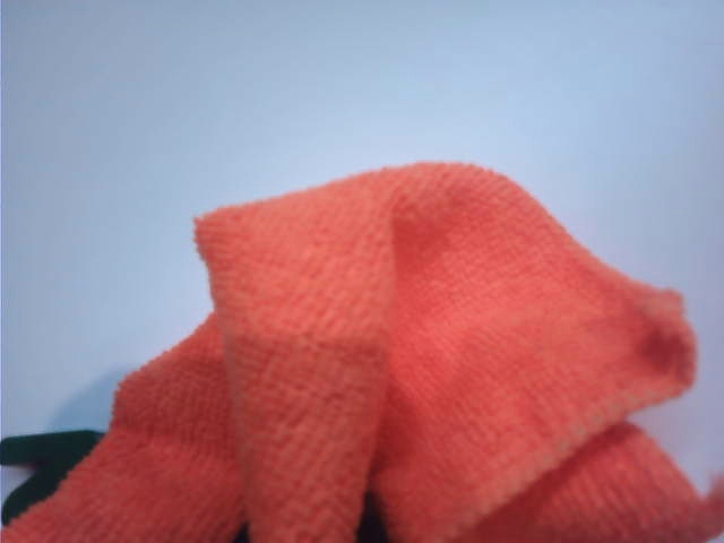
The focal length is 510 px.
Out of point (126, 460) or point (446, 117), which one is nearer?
point (126, 460)

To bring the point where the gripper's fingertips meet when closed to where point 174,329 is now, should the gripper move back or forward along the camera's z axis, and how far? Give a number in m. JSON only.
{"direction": "forward", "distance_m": 0.022}

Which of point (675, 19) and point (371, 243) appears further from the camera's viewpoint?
point (675, 19)

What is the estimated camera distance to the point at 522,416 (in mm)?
80

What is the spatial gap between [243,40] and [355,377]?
0.12 m

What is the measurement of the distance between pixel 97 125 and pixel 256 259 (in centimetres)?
9.2

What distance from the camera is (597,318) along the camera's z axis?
3.64 inches

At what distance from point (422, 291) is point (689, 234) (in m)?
0.07

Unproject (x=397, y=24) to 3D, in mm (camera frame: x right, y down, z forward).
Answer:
(7, -70, 146)

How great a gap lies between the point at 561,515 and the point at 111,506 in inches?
2.63

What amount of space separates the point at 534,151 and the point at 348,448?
89 mm

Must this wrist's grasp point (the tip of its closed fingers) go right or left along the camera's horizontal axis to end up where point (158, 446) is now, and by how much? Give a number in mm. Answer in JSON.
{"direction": "left", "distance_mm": 23}

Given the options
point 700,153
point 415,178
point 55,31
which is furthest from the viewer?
point 55,31

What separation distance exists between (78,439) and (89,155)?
73 millimetres

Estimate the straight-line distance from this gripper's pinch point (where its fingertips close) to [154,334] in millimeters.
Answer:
52

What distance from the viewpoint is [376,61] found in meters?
0.14

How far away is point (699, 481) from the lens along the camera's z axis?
0.10m

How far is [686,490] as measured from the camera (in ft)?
0.26

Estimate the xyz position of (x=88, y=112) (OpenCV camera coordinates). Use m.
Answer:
(-0.078, -0.044, 0.142)

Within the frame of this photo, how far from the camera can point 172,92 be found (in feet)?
0.47

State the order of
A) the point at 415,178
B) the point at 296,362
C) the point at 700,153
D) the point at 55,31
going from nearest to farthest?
the point at 296,362 < the point at 415,178 < the point at 700,153 < the point at 55,31

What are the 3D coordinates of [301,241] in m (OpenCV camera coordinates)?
(-0.011, -0.005, 0.081)

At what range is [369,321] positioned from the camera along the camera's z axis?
0.247 ft

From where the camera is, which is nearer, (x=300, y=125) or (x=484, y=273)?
(x=484, y=273)

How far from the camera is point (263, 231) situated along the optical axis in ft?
0.27

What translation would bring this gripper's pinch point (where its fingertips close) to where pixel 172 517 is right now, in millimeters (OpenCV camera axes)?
(-19, -4, -23)

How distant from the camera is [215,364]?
80 mm
